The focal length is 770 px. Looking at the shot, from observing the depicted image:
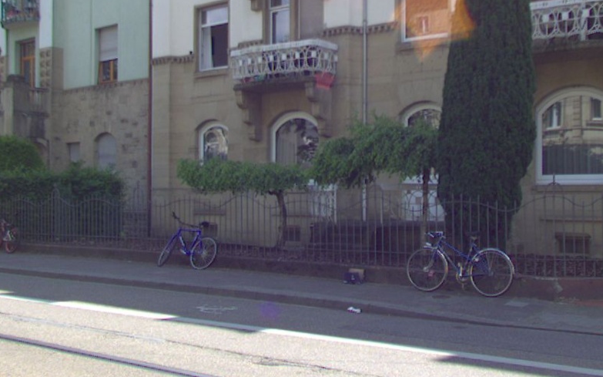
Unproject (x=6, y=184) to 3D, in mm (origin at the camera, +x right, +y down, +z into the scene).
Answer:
(-8037, -108, 20786)

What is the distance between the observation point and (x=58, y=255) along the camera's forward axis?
18.3m

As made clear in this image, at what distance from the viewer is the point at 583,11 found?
54.9ft

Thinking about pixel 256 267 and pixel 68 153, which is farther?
pixel 68 153

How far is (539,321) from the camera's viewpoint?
9.91 metres

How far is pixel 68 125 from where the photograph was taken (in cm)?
2806

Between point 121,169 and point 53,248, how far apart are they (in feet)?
26.6

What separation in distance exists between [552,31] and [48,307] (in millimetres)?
11897

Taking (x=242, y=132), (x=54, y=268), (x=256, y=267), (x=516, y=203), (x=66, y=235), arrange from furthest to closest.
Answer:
(x=242, y=132) > (x=66, y=235) > (x=54, y=268) > (x=256, y=267) > (x=516, y=203)

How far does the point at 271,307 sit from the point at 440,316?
244cm

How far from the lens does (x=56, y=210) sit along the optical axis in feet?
67.6

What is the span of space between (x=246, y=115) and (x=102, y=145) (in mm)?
7840

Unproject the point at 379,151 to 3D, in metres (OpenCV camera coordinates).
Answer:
(1.39, -0.64, 13.74)

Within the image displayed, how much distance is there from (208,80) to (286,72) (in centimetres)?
449

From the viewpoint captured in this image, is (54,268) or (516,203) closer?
(516,203)

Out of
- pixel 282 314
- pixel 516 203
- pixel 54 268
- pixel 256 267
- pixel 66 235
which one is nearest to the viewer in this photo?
pixel 282 314

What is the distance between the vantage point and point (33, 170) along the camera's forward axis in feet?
75.1

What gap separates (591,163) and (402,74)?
5.16m

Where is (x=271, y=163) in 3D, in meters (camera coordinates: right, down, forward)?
(-0.76, -0.60, 19.27)

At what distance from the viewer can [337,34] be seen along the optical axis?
20321 millimetres

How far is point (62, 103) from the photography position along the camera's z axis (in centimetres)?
2823

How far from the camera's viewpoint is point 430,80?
19.2 meters

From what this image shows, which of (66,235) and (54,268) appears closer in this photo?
(54,268)
